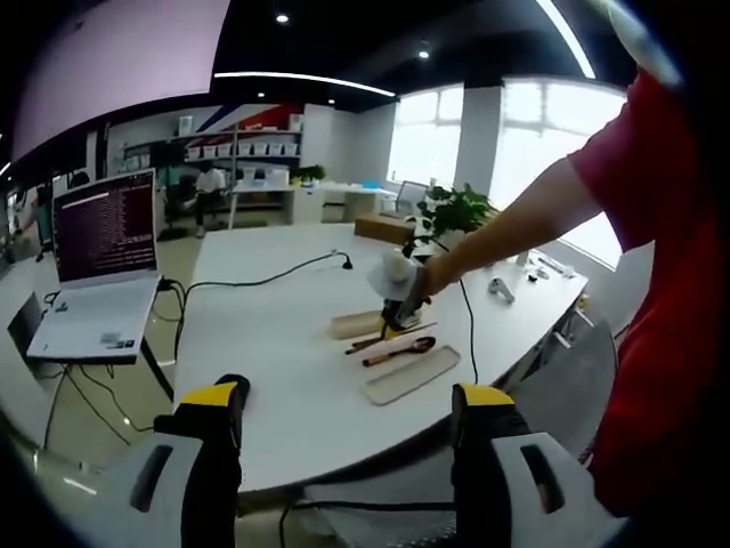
Check whether the distance from the camera to the spot at [228, 105] is below 100 centimetres.
no

The spot at [518, 162] — depth in centimeters? A rough figure will do. Number only.
226

does the spot at [532, 265] sit closer to the lens than the spot at [457, 152] does
yes

